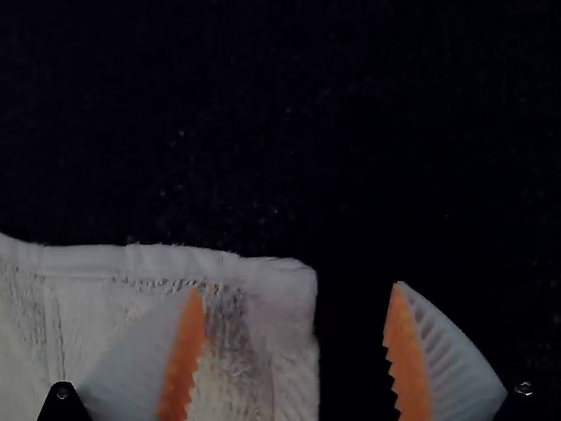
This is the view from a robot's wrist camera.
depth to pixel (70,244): 131 mm.
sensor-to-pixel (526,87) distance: 99 mm.
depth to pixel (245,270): 118 mm.
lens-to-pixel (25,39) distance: 134 mm.
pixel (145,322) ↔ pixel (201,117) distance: 53 mm.
